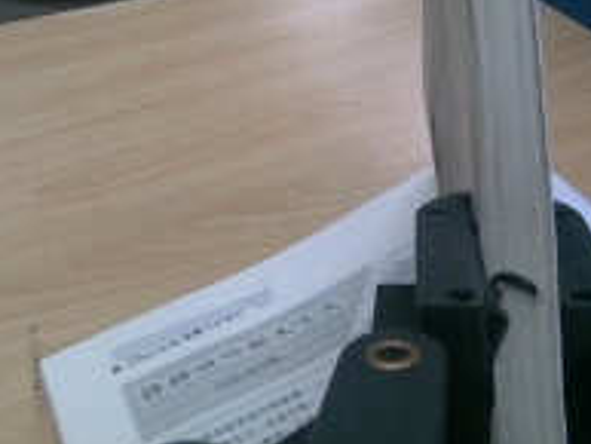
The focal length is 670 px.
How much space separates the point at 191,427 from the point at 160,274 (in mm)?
80

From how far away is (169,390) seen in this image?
0.706 feet

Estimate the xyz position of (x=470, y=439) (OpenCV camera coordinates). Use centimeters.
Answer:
(2.0, 2.5, 7.4)

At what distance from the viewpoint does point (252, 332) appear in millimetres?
225

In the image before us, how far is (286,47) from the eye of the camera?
397 millimetres

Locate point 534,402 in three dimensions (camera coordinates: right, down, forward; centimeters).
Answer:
(2.6, 2.0, 7.0)

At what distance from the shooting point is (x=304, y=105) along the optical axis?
1.146 feet

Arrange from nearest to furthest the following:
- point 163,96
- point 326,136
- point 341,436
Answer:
point 341,436 < point 326,136 < point 163,96

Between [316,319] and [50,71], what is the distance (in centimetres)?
24.9

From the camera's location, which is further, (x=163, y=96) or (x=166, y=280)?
(x=163, y=96)

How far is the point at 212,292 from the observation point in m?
0.241

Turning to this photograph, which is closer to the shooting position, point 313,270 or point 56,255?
point 313,270

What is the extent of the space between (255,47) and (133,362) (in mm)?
230

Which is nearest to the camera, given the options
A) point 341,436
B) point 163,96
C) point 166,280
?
point 341,436

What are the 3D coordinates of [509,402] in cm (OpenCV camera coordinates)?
(2.4, 2.0, 7.2)

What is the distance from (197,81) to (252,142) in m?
0.070

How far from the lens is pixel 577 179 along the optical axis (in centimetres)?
28.6

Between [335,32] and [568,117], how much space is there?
157mm

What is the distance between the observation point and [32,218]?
0.303 metres

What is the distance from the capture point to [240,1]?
449mm

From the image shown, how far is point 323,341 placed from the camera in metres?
0.218

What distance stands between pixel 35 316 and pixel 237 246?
75mm

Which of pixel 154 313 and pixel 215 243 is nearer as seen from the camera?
pixel 154 313
